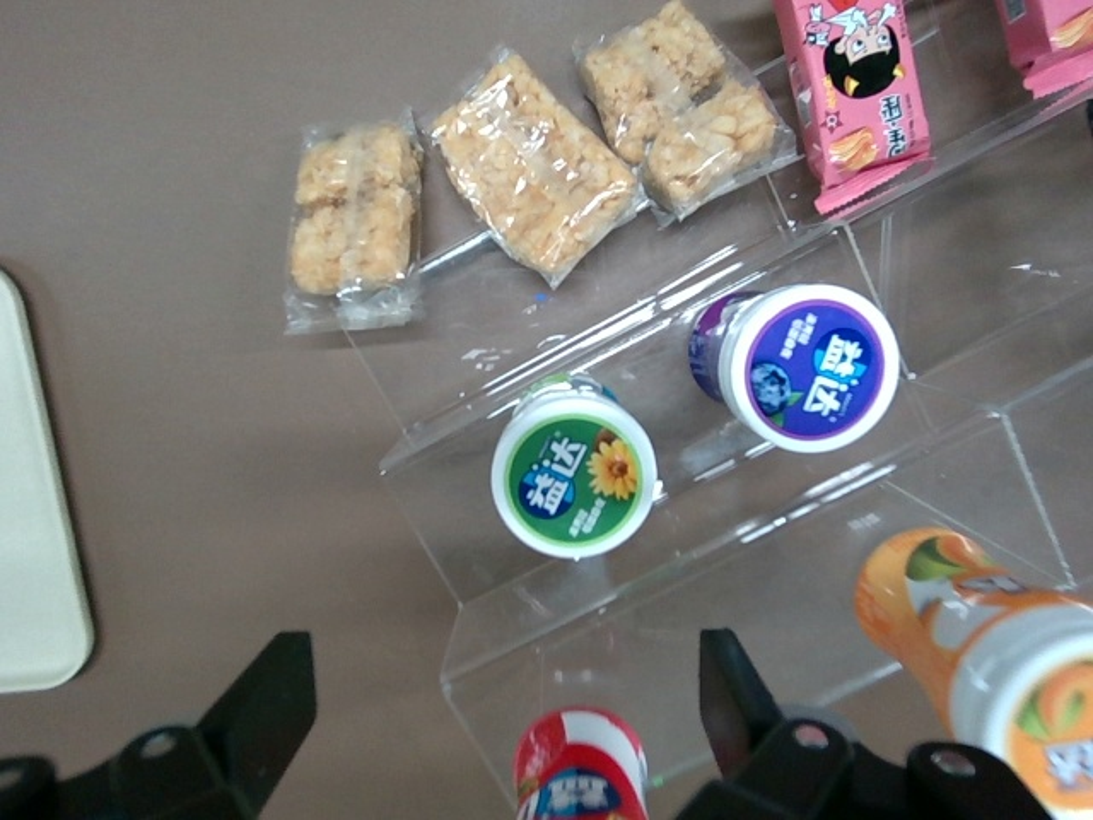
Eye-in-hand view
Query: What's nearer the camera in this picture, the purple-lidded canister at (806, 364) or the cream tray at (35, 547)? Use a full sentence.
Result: Comparing how far the purple-lidded canister at (806, 364) and the cream tray at (35, 547) are from the camera, the nearer is the purple-lidded canister.
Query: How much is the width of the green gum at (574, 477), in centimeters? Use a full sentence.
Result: The real-world width of the green gum at (574, 477) is close to 5.6 cm.
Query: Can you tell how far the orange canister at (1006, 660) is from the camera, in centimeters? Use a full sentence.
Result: The orange canister at (1006, 660) lies at roughly 16.5 cm from the camera.
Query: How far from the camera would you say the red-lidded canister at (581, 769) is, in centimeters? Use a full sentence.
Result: Measured from the camera, the red-lidded canister at (581, 769) is 21.9 cm away.
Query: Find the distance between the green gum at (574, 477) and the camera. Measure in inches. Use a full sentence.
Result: From the viewpoint of this photo, the green gum at (574, 477) is 8.5 in away.
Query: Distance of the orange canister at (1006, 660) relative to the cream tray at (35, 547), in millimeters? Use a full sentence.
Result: As the crow flies, the cream tray at (35, 547) to the orange canister at (1006, 660) is 494 mm.
